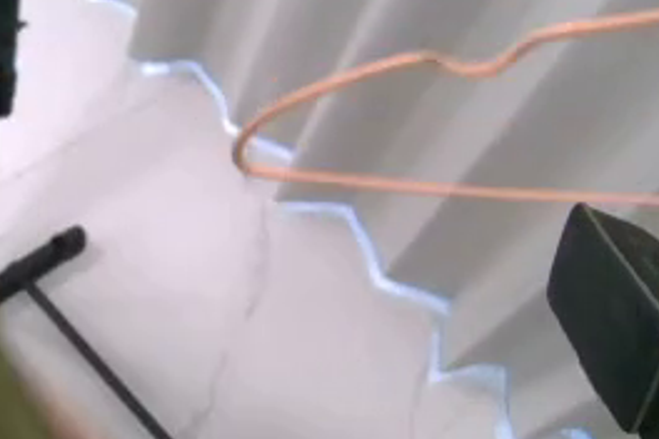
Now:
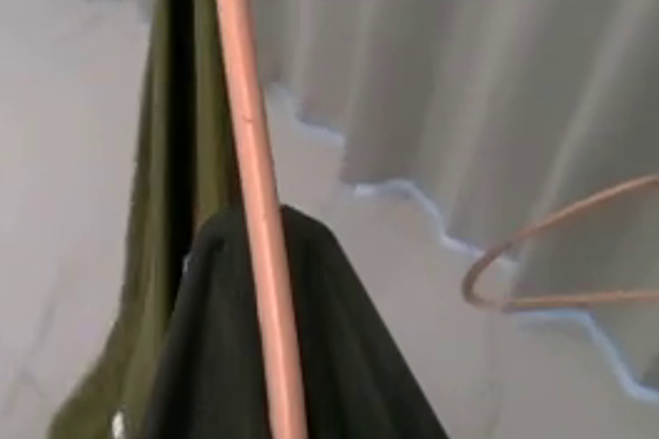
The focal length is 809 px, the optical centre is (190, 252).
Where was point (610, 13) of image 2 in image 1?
out of view
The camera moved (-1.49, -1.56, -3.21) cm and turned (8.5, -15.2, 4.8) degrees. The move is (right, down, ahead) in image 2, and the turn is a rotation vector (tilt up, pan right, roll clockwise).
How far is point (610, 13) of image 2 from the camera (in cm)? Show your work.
In image 1: out of view, so can't triangulate
Depth: about 109.1 cm
